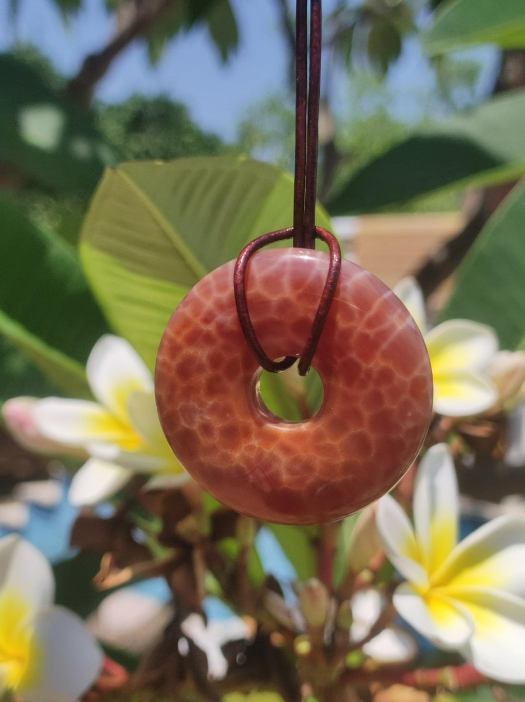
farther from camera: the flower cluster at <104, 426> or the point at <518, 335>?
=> the point at <518, 335>
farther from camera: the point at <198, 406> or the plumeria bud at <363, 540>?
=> the plumeria bud at <363, 540>
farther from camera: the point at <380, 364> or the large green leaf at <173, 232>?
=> the large green leaf at <173, 232>
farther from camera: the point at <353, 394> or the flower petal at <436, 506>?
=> the flower petal at <436, 506>
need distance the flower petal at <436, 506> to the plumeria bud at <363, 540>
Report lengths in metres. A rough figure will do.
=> 0.02 m
